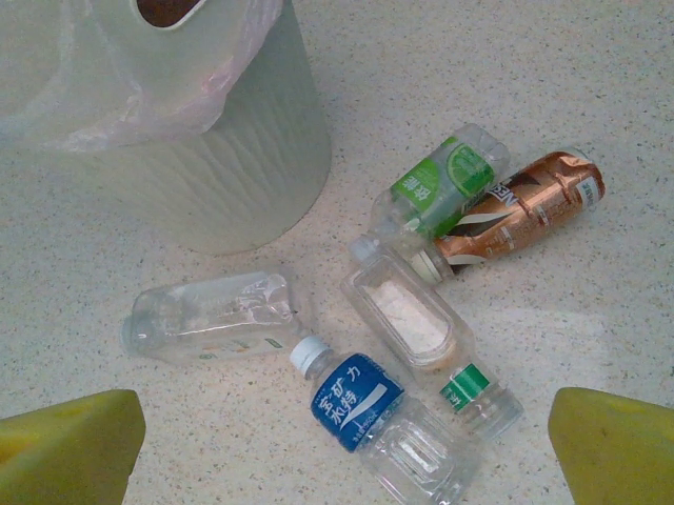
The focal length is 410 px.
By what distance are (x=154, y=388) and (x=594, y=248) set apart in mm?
427

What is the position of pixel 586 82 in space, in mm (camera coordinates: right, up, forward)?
(255, 180, 420)

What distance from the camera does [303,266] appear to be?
413mm

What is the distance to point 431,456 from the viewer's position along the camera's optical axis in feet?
0.892

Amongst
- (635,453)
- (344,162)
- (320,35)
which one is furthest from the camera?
(320,35)

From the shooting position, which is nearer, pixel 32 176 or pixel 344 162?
pixel 344 162

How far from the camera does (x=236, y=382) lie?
38.3 centimetres

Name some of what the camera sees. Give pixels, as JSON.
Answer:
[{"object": "green band", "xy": [464, 387]}]

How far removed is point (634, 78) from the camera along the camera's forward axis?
409 mm

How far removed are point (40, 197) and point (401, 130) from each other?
1.548ft

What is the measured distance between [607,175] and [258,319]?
0.340 meters

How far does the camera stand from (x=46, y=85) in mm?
192

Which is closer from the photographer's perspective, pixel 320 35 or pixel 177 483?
pixel 177 483

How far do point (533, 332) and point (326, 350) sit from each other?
0.173 m

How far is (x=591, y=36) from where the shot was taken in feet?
1.442

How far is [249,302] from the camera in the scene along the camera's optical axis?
31.5cm

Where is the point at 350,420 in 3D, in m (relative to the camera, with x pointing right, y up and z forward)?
(0.008, -0.116, 0.290)

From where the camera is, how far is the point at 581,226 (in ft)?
1.202
